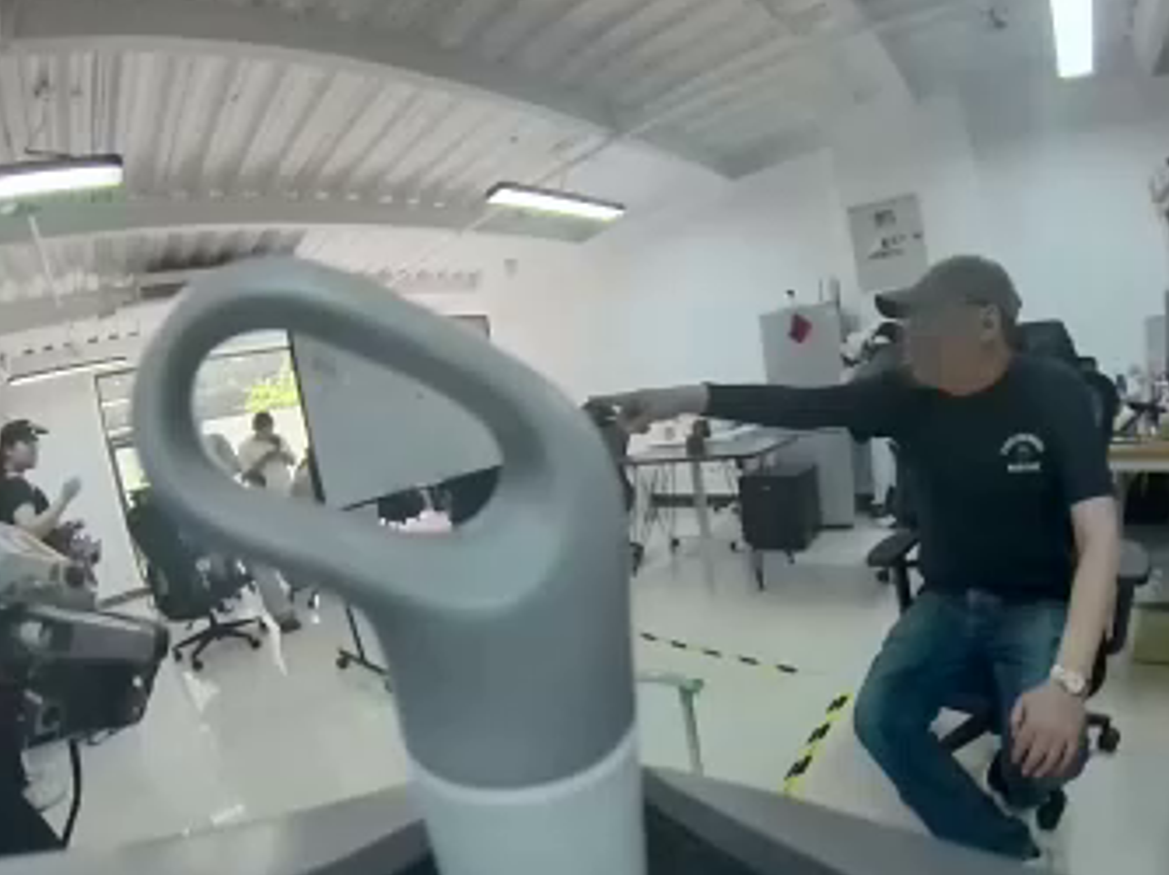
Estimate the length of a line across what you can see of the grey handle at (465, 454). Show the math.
Physical span ≈ 3.7 cm
Endpoints: (329, 586), (541, 382)
Apparent span = √((541 − 329)² + (586 − 382)²) = 294 px
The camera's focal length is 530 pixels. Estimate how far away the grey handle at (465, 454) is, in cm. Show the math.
Depth = focal length × physical span ÷ apparent span = 530 × 3.7 ÷ 294 = 6.7 cm
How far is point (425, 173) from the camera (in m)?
3.363
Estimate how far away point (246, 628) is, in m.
3.301
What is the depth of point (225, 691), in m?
2.496
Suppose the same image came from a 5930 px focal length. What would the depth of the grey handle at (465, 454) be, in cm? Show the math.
Depth = focal length × physical span ÷ apparent span = 5930 × 3.7 ÷ 294 = 74.6 cm
